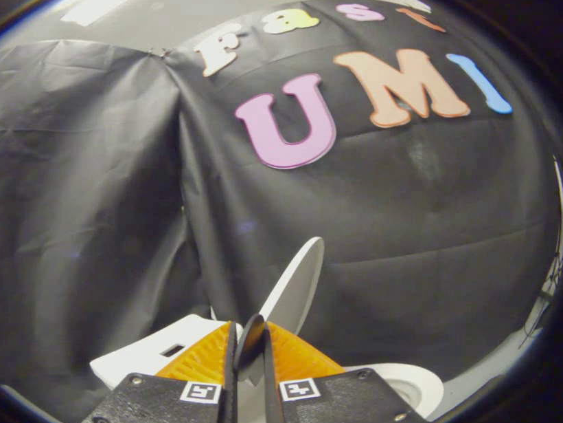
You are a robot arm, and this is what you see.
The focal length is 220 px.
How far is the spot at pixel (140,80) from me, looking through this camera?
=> 0.603 m
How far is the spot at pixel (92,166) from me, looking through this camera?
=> 0.425 m
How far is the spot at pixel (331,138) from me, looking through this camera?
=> 0.515 m
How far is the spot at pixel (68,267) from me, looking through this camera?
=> 0.305 m
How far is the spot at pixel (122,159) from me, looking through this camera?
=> 0.497 m
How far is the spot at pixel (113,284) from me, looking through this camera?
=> 0.385 m
